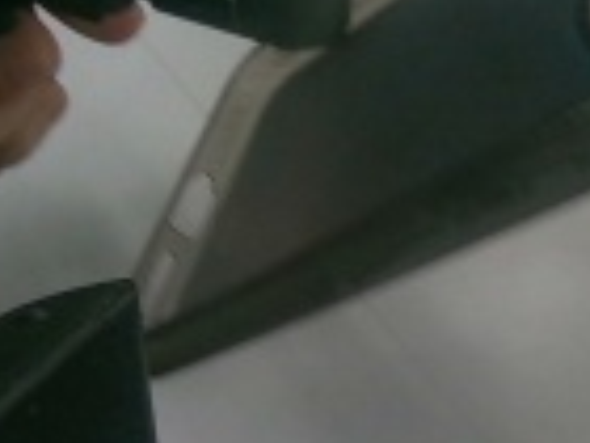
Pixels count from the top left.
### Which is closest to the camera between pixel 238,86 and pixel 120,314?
pixel 120,314

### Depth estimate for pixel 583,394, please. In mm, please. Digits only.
220

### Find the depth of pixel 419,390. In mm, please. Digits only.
251

